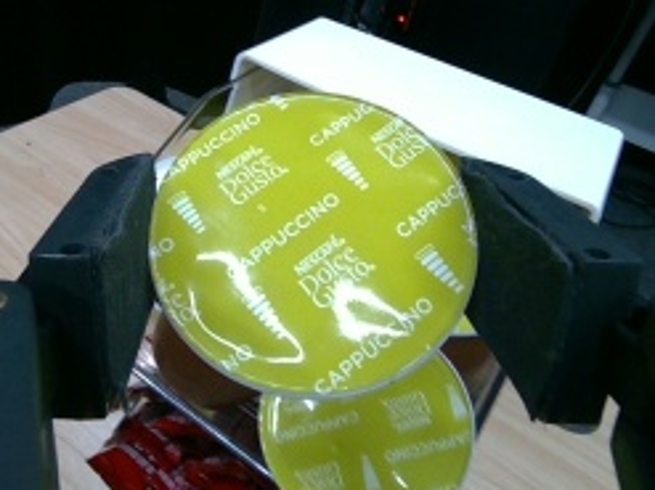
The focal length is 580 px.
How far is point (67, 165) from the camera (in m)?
0.543
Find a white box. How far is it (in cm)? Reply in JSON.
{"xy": [486, 120], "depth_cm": 20.6}
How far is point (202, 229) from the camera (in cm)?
8.3
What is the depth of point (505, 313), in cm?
8.1
